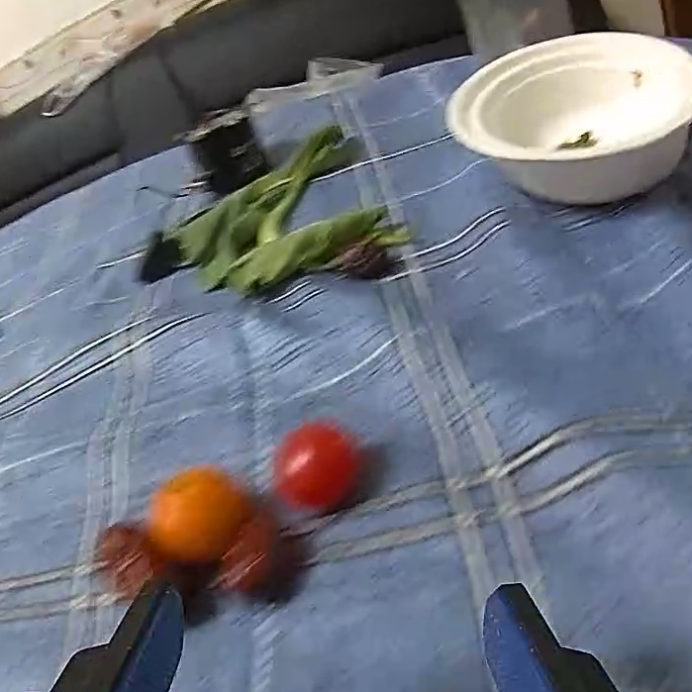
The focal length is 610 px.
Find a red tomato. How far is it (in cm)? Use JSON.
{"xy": [320, 458], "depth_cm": 20.8}
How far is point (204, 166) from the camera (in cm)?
44.4
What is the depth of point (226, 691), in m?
0.18
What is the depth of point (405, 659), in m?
0.17
